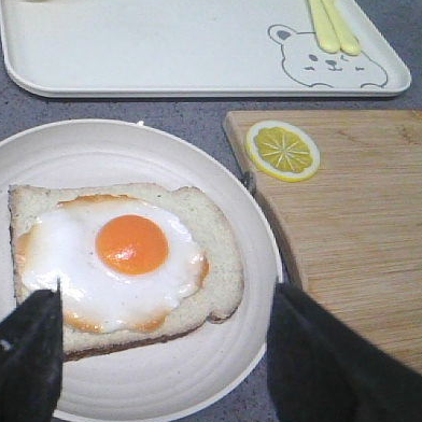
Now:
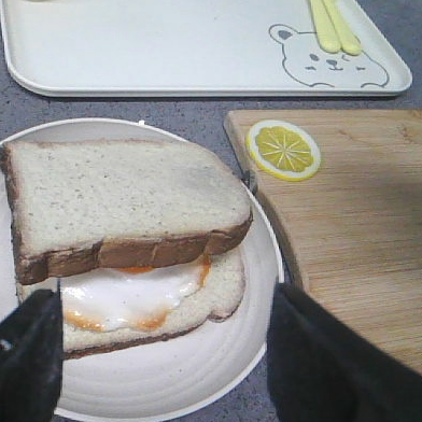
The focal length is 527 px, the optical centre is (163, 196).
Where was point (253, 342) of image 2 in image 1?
[253, 343]
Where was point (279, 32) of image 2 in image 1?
[278, 33]
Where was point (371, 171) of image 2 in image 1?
[371, 172]
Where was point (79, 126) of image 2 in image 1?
[77, 127]
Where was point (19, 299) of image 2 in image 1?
[18, 301]
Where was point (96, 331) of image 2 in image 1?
[94, 332]
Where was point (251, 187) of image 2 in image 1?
[250, 188]
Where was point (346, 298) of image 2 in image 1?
[345, 299]
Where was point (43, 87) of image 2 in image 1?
[42, 88]
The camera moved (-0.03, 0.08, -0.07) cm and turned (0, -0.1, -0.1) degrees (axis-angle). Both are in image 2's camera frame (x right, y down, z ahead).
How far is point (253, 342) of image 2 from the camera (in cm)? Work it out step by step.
Match in image 1: (253, 343)
Lens distortion: small
With the camera's turn undone = (253, 343) rotated by (0, 0.1, 0.1) degrees = (254, 343)
Disparity in x = 254 - 253 = 1 px, too small to triangulate
Estimated depth: about 28.8 cm
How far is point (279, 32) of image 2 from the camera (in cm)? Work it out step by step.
Match in image 1: (278, 33)
Lens distortion: small
With the camera's turn undone = (278, 33) rotated by (0, 0.1, 0.1) degrees = (279, 33)
Disparity in y = 33 - 32 = 1 px, too small to triangulate
Estimated depth: about 52.3 cm
